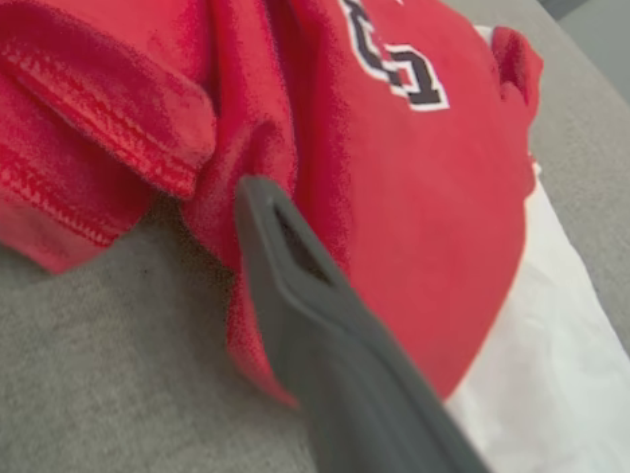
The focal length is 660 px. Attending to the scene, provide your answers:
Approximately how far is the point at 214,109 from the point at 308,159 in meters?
0.02

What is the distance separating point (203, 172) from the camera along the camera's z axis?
0.412 ft

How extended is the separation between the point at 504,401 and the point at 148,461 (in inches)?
4.70

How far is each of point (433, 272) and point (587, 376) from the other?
0.403 ft

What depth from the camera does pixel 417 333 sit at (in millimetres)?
150

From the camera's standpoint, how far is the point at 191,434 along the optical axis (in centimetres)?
14.7

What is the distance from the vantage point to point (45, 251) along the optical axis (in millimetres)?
133

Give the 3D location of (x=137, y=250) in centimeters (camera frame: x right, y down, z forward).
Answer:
(-4.2, 0.4, 15.7)

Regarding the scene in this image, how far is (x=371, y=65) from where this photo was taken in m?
0.15

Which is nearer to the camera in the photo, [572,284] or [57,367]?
[57,367]

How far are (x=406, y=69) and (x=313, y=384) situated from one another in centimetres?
11.3

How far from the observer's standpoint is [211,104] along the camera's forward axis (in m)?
0.12

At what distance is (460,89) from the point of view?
195 millimetres

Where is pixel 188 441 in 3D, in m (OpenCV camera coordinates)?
(-0.027, 0.044, 0.146)

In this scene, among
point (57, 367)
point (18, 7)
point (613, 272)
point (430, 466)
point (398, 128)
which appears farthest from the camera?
point (613, 272)

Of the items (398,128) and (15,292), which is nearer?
(15,292)

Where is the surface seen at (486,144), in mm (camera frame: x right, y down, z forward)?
(44, -25, 191)

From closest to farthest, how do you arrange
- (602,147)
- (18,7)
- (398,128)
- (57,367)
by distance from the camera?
(18,7), (57,367), (398,128), (602,147)

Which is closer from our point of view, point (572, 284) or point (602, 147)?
point (572, 284)

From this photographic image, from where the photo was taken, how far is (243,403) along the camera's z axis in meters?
0.16

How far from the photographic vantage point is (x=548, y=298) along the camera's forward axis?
0.844 feet

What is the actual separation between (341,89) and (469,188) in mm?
47
